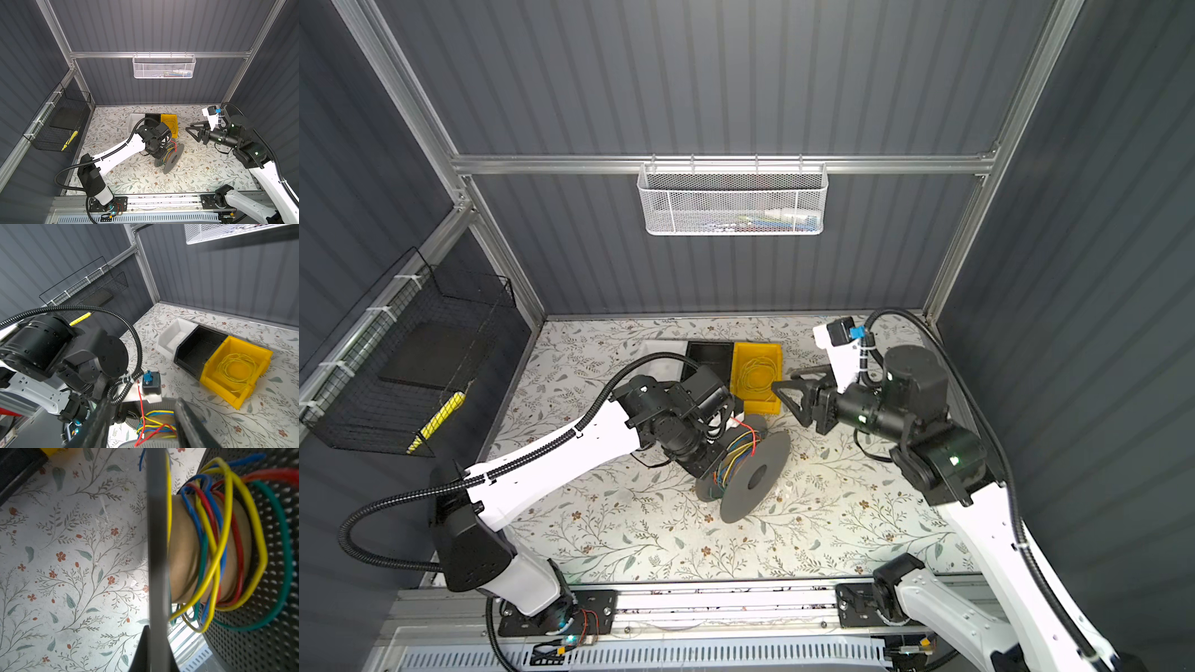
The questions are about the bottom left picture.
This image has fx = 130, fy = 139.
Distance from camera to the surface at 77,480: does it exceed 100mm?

Yes.

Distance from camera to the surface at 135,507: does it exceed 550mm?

No.

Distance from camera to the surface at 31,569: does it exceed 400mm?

No.

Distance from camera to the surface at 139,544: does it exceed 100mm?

Yes.

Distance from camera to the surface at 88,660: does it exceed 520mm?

No.

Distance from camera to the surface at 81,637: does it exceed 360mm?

No.

